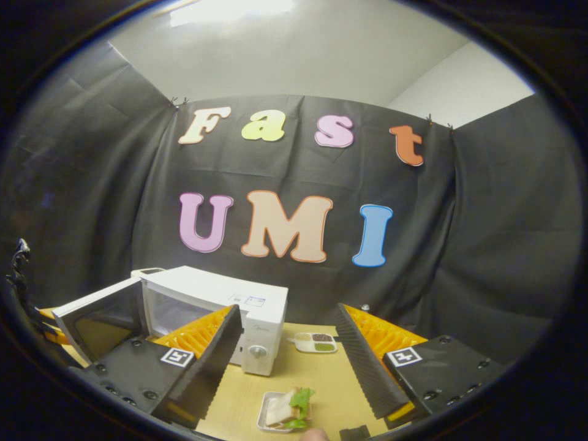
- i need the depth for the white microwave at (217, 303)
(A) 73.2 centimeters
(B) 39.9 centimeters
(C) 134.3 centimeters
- B
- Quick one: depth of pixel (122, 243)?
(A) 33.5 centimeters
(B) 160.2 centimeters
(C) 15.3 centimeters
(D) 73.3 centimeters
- D
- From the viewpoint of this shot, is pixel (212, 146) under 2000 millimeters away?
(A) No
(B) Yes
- B
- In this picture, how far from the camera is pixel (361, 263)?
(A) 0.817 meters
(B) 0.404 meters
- A
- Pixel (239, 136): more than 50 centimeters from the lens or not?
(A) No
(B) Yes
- B
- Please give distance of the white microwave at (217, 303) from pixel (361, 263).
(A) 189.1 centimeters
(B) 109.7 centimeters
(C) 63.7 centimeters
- C
